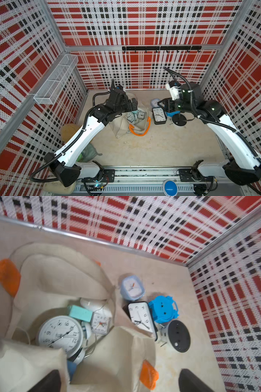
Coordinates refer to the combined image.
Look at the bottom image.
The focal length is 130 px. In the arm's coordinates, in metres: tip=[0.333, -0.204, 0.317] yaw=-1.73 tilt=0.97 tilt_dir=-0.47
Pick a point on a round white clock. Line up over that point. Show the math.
Round white clock: at (61, 333)
Spot straight below the gripper: (76, 370)
Gap right in the image: about -0.051 m
Gap up in the image: about 0.080 m
Image right, in the arm's axes = (cos(yaw), sin(yaw)) = (cos(-1.73), sin(-1.73)) = (-0.159, -0.987)
Image up, in the arm's axes = (-sin(yaw), cos(yaw)) = (0.987, -0.159)
Move = gap right * image right + gap up * image up = -0.051 * (-0.159, -0.987) + 0.080 * (0.987, -0.159) = (0.087, 0.038) m
Target = tip + move = (0.333, -0.204) + (0.087, 0.038) = (0.420, -0.166) m
Distance to move = sqrt(0.087^2 + 0.038^2) = 0.095 m
Lined up to begin with (within 0.02 m)? 0.095 >= 0.02, so no
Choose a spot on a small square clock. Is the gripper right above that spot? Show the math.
Small square clock: at (101, 323)
Spot straight below the gripper: (76, 370)
Gap right in the image: about 0.052 m
Gap up in the image: about 0.119 m
Image right, in the arm's axes = (cos(yaw), sin(yaw)) = (cos(-1.73), sin(-1.73)) = (-0.159, -0.987)
Image up, in the arm's axes = (-sin(yaw), cos(yaw)) = (0.987, -0.159)
Move = gap right * image right + gap up * image up = 0.052 * (-0.159, -0.987) + 0.119 * (0.987, -0.159) = (0.109, -0.070) m
Target = tip + move = (0.333, -0.204) + (0.109, -0.070) = (0.442, -0.274) m
Distance to move = sqrt(0.109^2 + (-0.070)^2) = 0.130 m
Lined up (within 0.02 m)? 0.130 >= 0.02, so no
